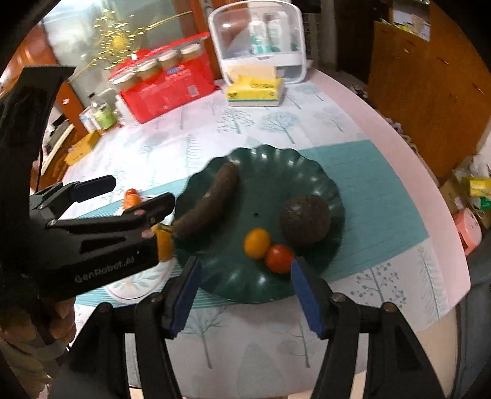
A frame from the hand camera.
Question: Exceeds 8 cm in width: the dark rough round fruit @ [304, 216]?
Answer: No.

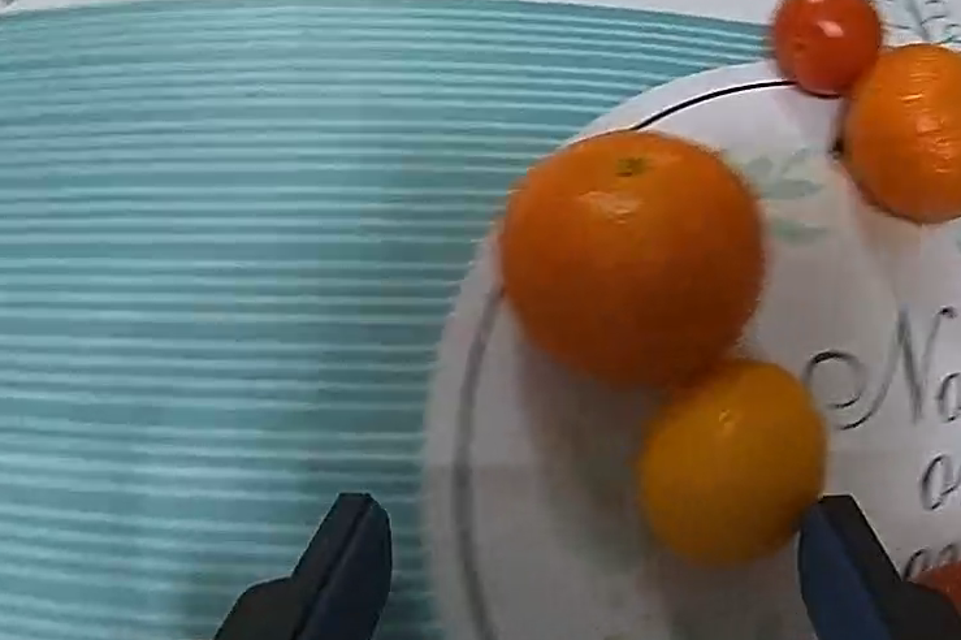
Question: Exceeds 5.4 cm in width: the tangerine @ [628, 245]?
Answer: No.

